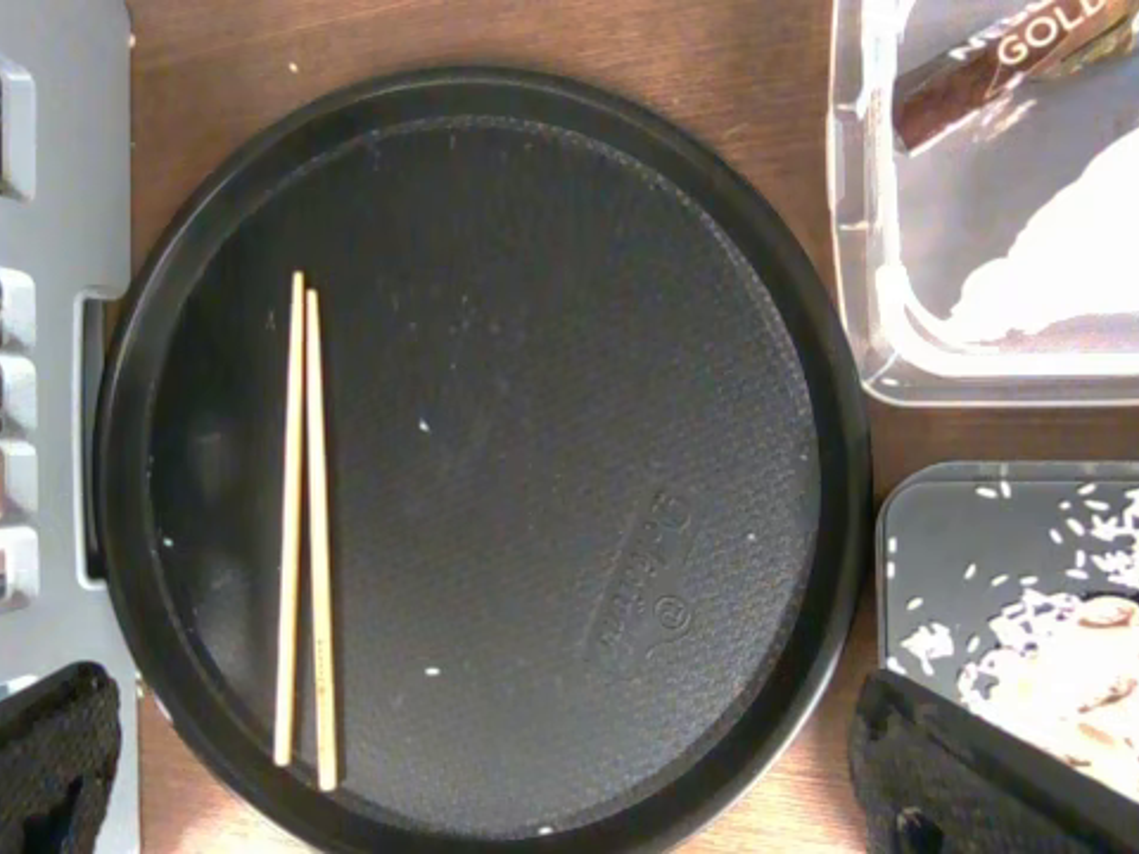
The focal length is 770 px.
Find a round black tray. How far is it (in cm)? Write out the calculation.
Pixel: (556, 283)
Edge pixels: (96, 461), (869, 461)
Size in the image = 869 - 96 = 773 px
Actual size: about 35.7 cm
Distance from the camera = focal length * actual size / size in the image = 770 * 35.7 / 773 = 35.6 cm
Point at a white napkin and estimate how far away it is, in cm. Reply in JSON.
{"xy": [1118, 238], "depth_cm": 24.6}
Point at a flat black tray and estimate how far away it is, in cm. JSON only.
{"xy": [907, 534], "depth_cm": 29.1}
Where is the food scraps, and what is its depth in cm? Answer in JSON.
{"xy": [1128, 677], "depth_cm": 26.4}
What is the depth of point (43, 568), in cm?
36.4
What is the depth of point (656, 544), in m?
0.321
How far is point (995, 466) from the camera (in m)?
0.284
